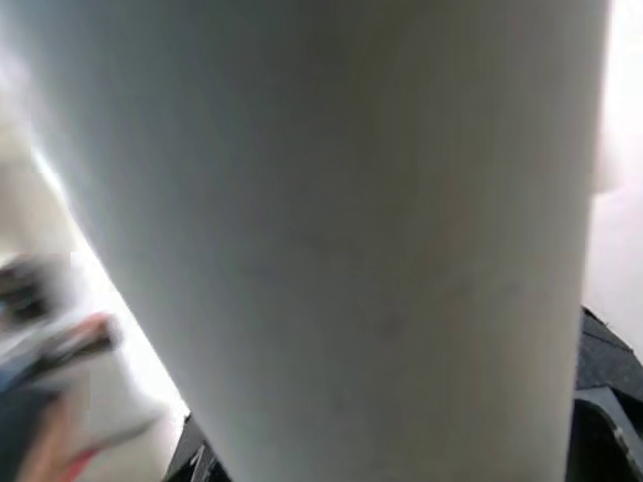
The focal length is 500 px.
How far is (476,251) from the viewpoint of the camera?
0.05 meters

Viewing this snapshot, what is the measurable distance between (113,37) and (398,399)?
0.04 metres

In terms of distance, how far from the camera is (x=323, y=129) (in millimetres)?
40

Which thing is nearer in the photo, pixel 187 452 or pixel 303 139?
pixel 303 139

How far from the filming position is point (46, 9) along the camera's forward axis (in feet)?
0.13

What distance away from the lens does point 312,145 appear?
41 mm

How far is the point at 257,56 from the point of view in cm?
3.8

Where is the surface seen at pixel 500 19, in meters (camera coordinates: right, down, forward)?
(0.014, -0.018, 0.039)

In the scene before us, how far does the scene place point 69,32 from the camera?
0.133 feet

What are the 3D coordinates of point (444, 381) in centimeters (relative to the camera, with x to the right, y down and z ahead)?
(1.3, 1.5, 5.3)

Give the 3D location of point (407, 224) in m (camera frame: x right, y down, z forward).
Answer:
(0.008, -0.001, 0.044)

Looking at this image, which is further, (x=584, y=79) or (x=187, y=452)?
(x=187, y=452)

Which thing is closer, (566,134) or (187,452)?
(566,134)

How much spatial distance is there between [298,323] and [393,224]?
1.4 centimetres

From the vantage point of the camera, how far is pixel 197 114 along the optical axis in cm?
4.0

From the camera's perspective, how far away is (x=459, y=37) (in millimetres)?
39

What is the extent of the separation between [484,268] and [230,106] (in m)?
0.03

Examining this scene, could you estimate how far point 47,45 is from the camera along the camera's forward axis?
42 millimetres

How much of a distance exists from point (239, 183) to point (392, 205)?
13mm
